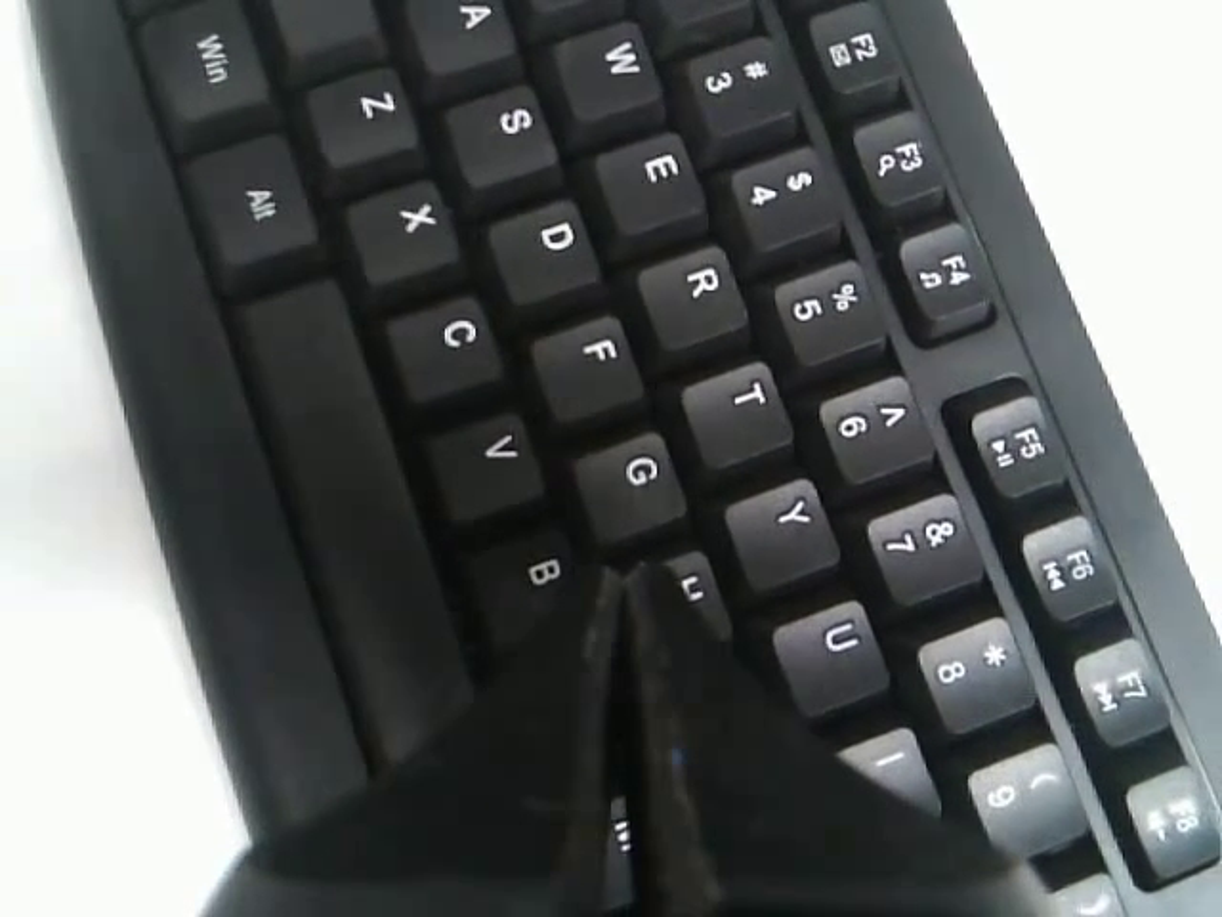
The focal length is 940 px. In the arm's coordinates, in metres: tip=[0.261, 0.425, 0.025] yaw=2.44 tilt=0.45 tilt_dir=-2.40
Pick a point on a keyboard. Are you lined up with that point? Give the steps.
Keyboard: pixel (556, 237)
Going straight down, the gripper lands at: (611, 662)
Gap right in the picture ≈ -0.009 m
Gap up in the picture ≈ 0.063 m
Picture right, in the arm's axes = (cos(yaw), sin(yaw)) = (cos(2.44), sin(2.44)) = (-0.764, 0.645)
Picture up, in the arm's axes = (-sin(yaw), cos(yaw)) = (-0.645, -0.764)
Move = gap right * picture right + gap up * picture up = -0.009 * (-0.764, 0.645) + 0.063 * (-0.645, -0.764) = (-0.034, -0.054) m
New position = tip + move = (0.261, 0.425) + (-0.034, -0.054) = (0.227, 0.371) m
Length of the move = sqrt((-0.034)^2 + (-0.054)^2) = 0.064 m
Lined up (within 0.02 m)? 0.064 >= 0.02, so no
